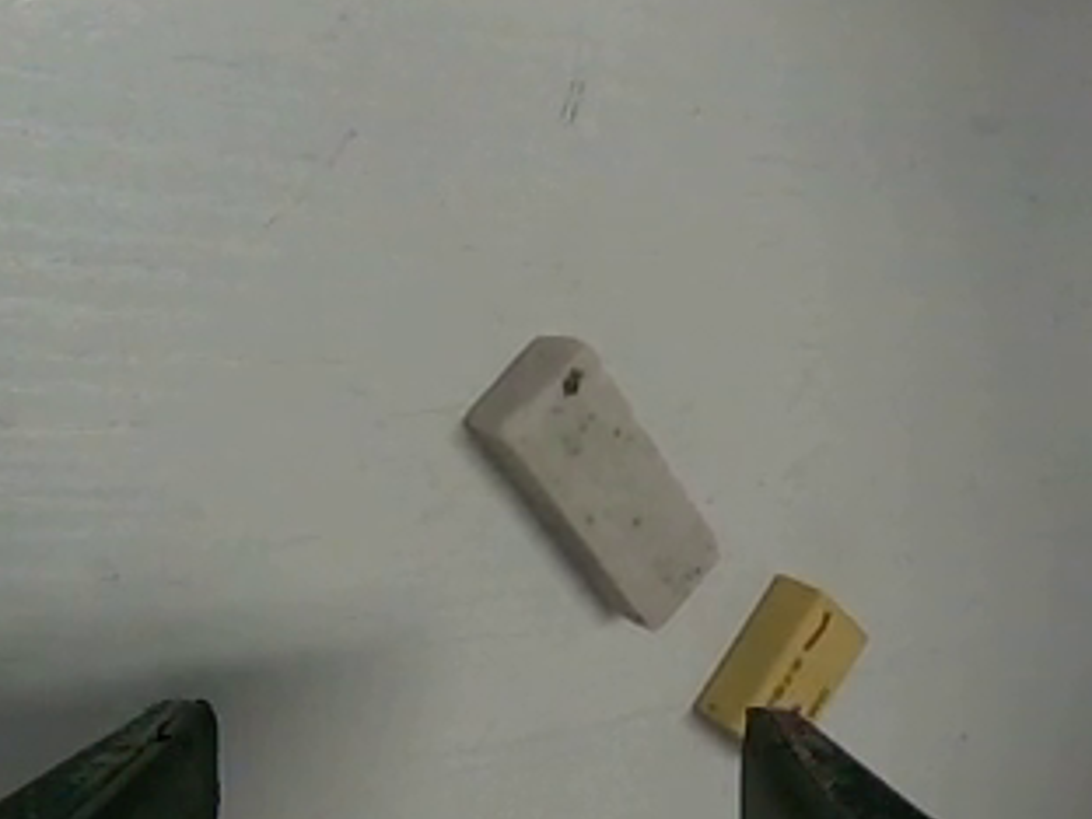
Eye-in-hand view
Prompt: Would a ruler show the grey eraser at 554,425 as wider than 1 centimetre?
A) Yes
B) No
Response: A)

Prompt: Give the depth of the grey eraser at 554,425 relative to the camera.
A) 68.2 centimetres
B) 121.4 centimetres
C) 38.3 centimetres
D) 21.5 centimetres
Response: D)

